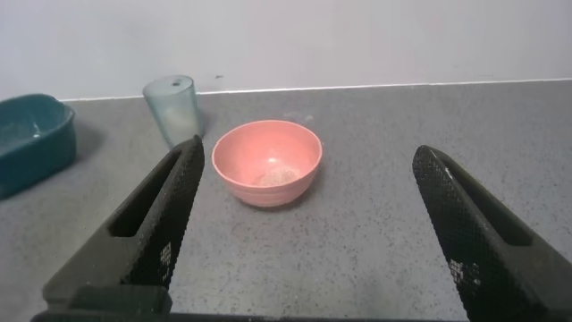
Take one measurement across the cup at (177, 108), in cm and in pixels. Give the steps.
Actual size ≈ 7.4 cm
Opposite edges: (154, 117), (196, 101)
Apparent size = √((196 - 154)² + (117 - 101)²) = 45 px
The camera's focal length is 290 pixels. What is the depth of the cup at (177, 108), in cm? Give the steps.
Depth = focal length · actual size / apparent size = 290 · 7.4 / 45 = 47.7 cm
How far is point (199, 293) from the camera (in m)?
0.317
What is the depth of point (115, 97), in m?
0.710
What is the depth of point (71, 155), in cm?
50.3
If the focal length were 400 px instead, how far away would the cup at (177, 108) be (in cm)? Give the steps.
Depth = focal length · actual size / apparent size = 400 · 7.4 / 45 = 65.8 cm
